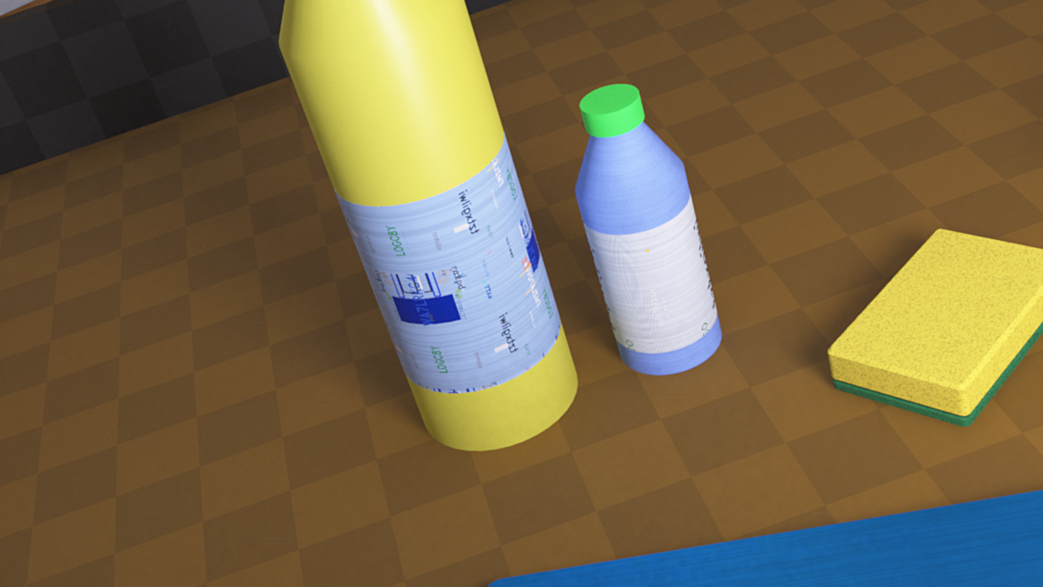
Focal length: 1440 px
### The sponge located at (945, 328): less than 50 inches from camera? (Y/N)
Y

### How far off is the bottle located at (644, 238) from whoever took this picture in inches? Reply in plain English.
It's about 28.6 inches away.

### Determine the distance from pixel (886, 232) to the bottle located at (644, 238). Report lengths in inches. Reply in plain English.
My estimate is 7.1 inches.

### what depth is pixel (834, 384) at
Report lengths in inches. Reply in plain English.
About 28.6 inches from the camera.

